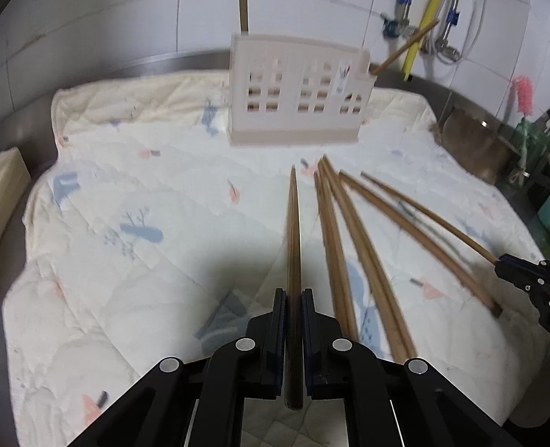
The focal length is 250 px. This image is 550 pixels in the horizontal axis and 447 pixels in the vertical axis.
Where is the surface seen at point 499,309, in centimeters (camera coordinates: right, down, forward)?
(22.1, 8.3, 15.6)

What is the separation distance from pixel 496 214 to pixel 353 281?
30.1cm

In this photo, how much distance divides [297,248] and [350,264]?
4.6 centimetres

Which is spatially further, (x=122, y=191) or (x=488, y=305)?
(x=122, y=191)

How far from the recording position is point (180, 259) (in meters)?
0.179

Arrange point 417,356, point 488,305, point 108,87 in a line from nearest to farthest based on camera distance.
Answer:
1. point 417,356
2. point 488,305
3. point 108,87

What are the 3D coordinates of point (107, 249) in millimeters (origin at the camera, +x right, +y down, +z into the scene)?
(-145, 20, 175)

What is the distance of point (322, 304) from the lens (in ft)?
0.533

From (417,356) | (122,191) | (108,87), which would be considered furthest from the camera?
(108,87)

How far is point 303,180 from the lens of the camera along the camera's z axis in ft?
0.855

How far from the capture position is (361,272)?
18.2 centimetres

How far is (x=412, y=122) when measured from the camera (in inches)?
17.70

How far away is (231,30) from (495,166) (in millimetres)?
505

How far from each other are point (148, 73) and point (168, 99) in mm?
56

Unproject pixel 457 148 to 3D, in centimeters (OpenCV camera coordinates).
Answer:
(33.5, -14.7, 35.2)

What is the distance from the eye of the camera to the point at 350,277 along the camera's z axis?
0.179 m

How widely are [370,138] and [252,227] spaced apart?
27.8 cm

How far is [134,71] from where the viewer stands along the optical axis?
0.265 metres

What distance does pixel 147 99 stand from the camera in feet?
0.937

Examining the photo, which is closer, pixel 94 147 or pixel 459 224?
pixel 459 224

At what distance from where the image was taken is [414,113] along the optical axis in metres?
0.449

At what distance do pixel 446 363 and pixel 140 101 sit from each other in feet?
1.483
